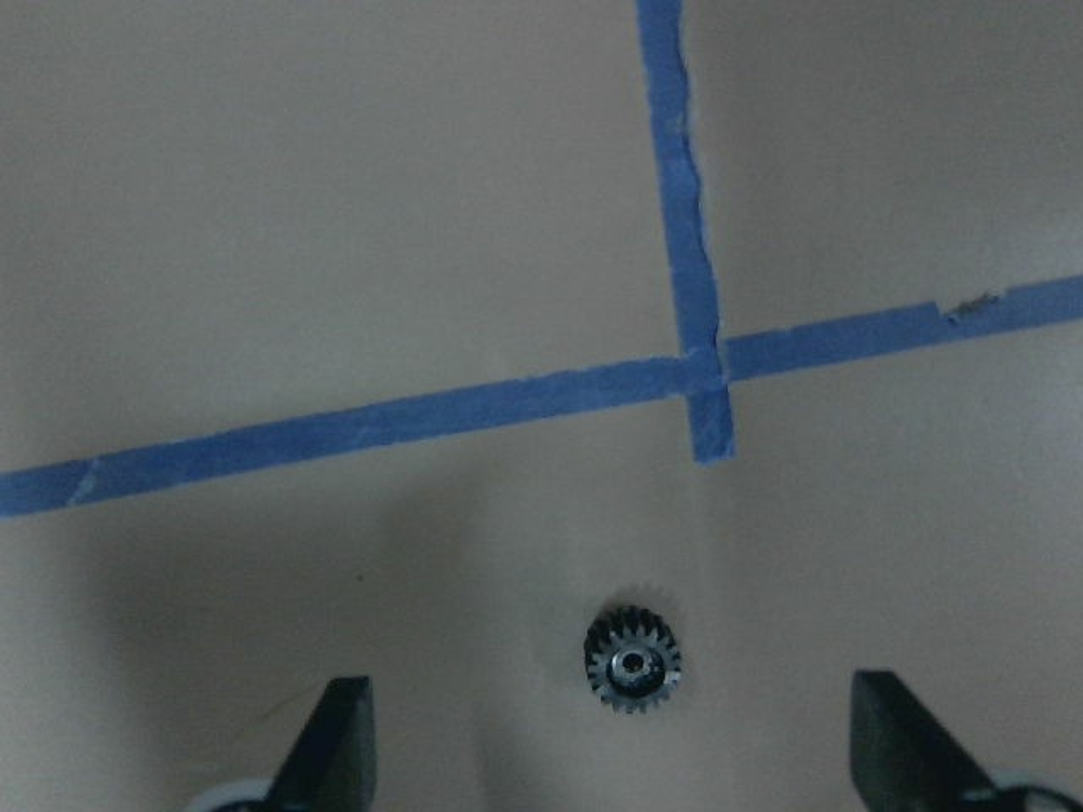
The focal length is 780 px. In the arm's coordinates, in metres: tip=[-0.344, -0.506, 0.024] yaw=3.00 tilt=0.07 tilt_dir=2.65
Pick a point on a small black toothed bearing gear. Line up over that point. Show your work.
Small black toothed bearing gear: at (630, 647)
Going straight down, the gripper lands at: (595, 647)
Offset right in the picture ≈ 0.008 m
Offset up in the picture ≈ 0.000 m
Picture right, in the arm's axes = (cos(yaw), sin(yaw)) = (cos(3.00), sin(3.00)) = (-0.990, 0.141)
Picture up, in the arm's axes = (-sin(yaw), cos(yaw)) = (-0.141, -0.990)
Move = offset right × picture right + offset up × picture up = 0.008 × (-0.990, 0.141) + 0.000 × (-0.141, -0.990) = (-0.008, 0.001) m
New position = tip + move = (-0.344, -0.506) + (-0.008, 0.001) = (-0.352, -0.505) m
Distance to move = √((-0.008)² + 0.001²) = 0.008 m
Lined up before moving (within 0.02 m)? 0.008 < 0.02, so yes
